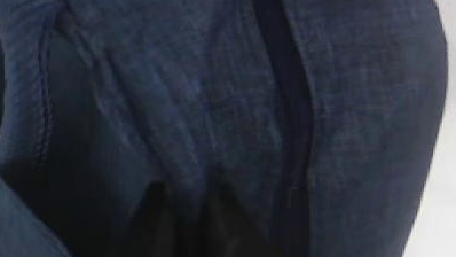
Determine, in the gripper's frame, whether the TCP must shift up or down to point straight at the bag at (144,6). Up
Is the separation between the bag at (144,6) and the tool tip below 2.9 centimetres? No
